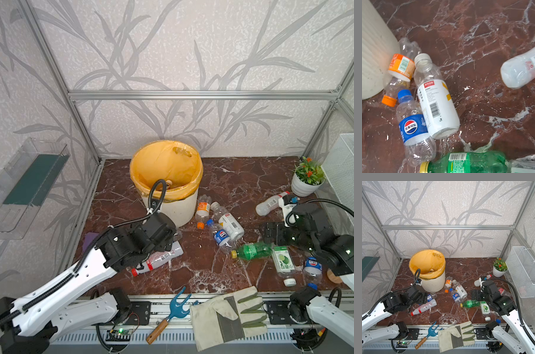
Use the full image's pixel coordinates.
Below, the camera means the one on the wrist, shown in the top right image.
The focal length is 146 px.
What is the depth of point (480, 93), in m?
0.340
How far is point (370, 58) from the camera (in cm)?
33.6
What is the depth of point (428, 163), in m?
0.285
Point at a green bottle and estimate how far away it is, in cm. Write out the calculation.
Location: (470, 170)
Endpoints: (419, 170), (508, 170)
Apparent span = 508 - 419 = 89 px
Actual span ≈ 16.1 cm
Depth = focal length * actual span / apparent span = 146 * 16.1 / 89 = 26.4 cm
